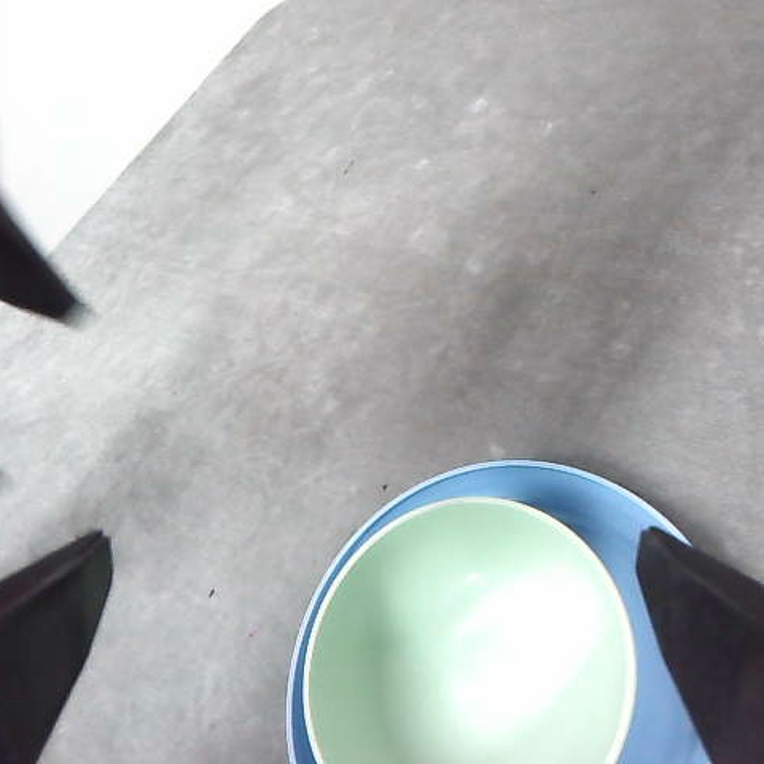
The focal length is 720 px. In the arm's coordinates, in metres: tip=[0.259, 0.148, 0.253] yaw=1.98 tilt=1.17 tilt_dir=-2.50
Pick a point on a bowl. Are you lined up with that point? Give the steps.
Bowl: pixel (470, 637)
Spot straight below the gripper: below the picture
Gap right in the picture ≈ -0.063 m
Gap up in the picture ≈ 0.080 m
Picture right, in the arm's axes = (cos(yaw), sin(yaw)) = (cos(1.98), sin(1.98)) = (-0.398, 0.917)
Picture up, in the arm's axes = (-sin(yaw), cos(yaw)) = (-0.917, -0.398)
Move = gap right * picture right + gap up * picture up = -0.063 * (-0.398, 0.917) + 0.080 * (-0.917, -0.398) = (-0.048, -0.090) m
New position = tip + move = (0.259, 0.148) + (-0.048, -0.090) = (0.211, 0.058) m
Length of the move = sqrt((-0.048)^2 + (-0.090)^2) = 0.102 m
Lined up (within 0.02 m)? 0.102 >= 0.02, so no
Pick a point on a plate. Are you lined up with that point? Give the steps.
Plate: pixel (489, 478)
Spot straight below the gripper: below the picture
Gap right in the picture ≈ -0.037 m
Gap up in the picture ≈ 0.148 m
Picture right, in the arm's axes = (cos(yaw), sin(yaw)) = (cos(1.98), sin(1.98)) = (-0.398, 0.917)
Picture up, in the arm's axes = (-sin(yaw), cos(yaw)) = (-0.917, -0.398)
Move = gap right * picture right + gap up * picture up = -0.037 * (-0.398, 0.917) + 0.148 * (-0.917, -0.398) = (-0.121, -0.093) m
New position = tip + move = (0.259, 0.148) + (-0.121, -0.093) = (0.138, 0.055) m
Length of the move = sqrt((-0.121)^2 + (-0.093)^2) = 0.153 m
Lined up (within 0.02 m)? 0.153 >= 0.02, so no
